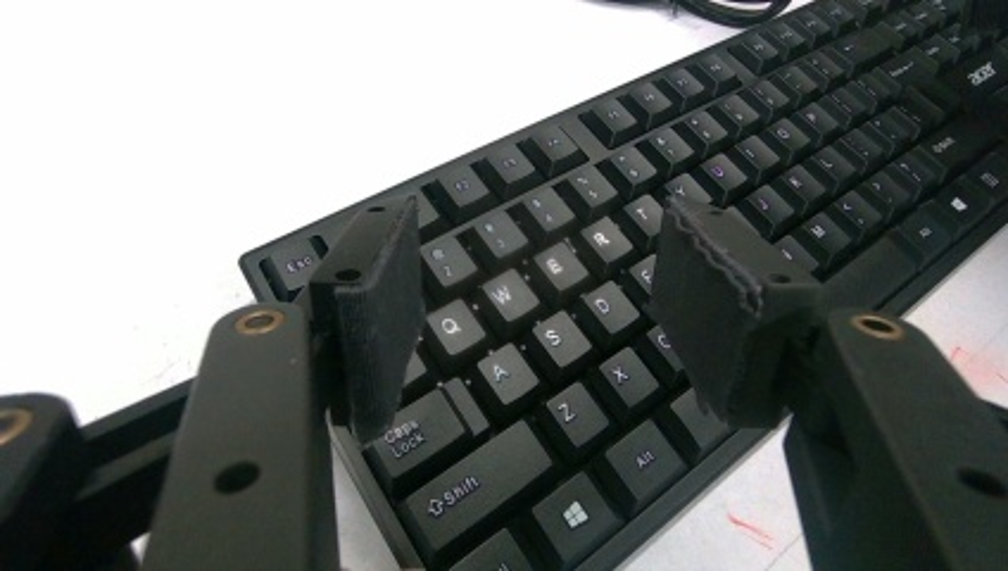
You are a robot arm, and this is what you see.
**Does dragging the keyboard located at [807, 127] rightward take it away from the middle of the image?
1: yes
2: no**
1

**Does a leftward nudge carry the keyboard located at [807, 127] toward the centre or away from the centre of the image?
1: toward the centre
2: away from the centre**
1

